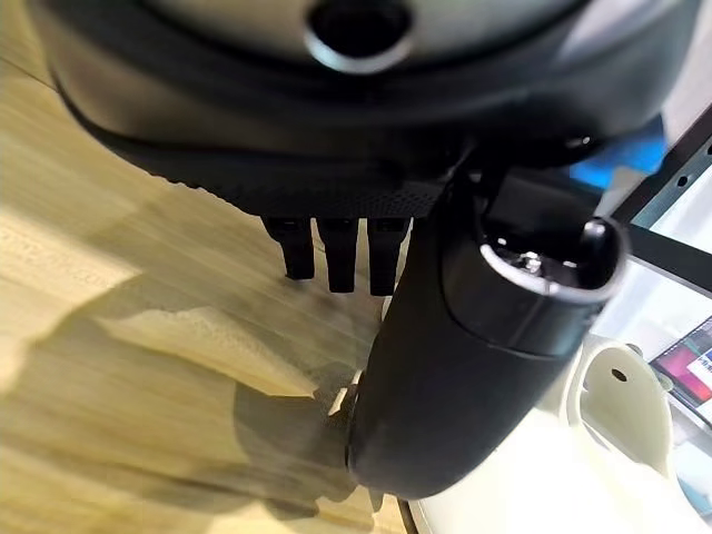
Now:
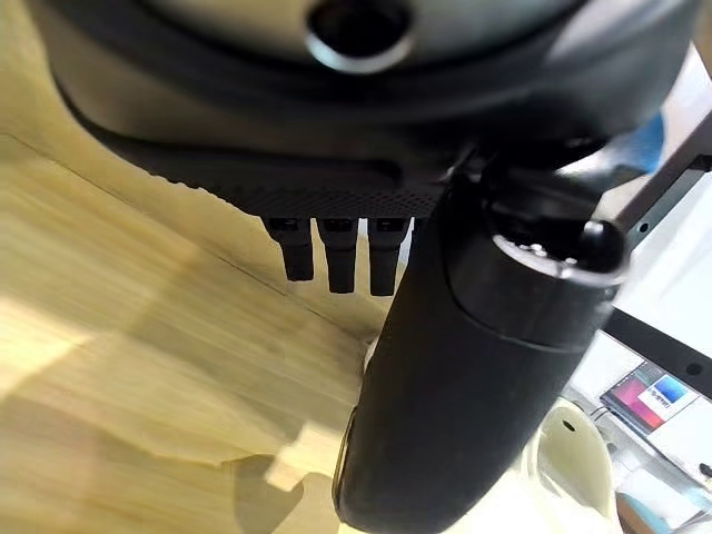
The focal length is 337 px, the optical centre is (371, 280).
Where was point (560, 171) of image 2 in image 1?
moved
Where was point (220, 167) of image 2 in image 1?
on the gripper
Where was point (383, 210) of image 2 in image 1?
on the gripper
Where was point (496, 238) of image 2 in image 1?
moved
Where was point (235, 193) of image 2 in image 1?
on the gripper
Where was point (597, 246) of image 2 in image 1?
on the gripper
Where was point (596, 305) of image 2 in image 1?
on the gripper
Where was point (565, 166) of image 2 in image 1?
moved
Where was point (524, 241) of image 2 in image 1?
on the gripper
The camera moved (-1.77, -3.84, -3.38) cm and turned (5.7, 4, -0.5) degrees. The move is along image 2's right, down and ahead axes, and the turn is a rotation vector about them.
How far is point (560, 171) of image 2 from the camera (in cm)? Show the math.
In image 1: it moved, so can't triangulate
Estimated depth ≈ 5.7 cm
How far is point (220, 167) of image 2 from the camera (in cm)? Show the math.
In image 1: it moves with the camera, so can't triangulate
Estimated depth ≈ 6.1 cm
